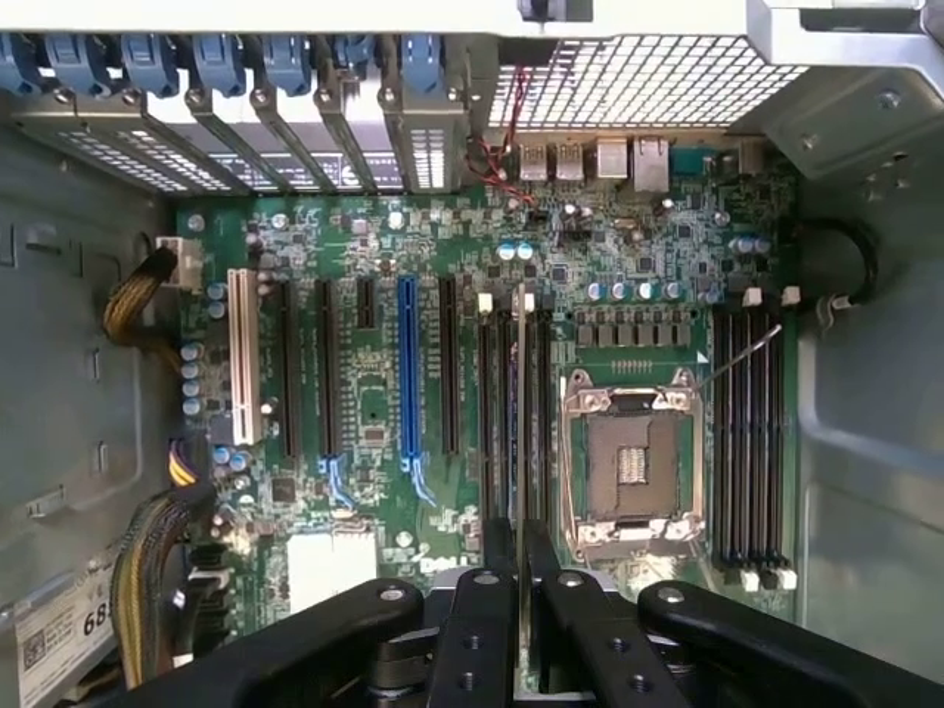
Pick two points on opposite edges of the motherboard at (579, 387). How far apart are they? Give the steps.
Physical span ≈ 31.7 cm
Edge pixels: (184, 400), (794, 380)
Span in pixels = √((794 - 184)² + (400 - 380)²) = 610 px
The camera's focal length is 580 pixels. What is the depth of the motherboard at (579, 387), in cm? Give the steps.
Distance from the camera = focal length · physical span / span in pixels = 580 · 31.7 / 610 = 30.1 cm
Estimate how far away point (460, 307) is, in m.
0.299
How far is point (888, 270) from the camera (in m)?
0.247
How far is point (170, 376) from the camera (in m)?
0.291
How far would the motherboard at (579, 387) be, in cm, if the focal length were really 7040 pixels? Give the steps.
Distance from the camera = focal length · physical span / span in pixels = 7040 · 31.7 / 610 = 365.8 cm
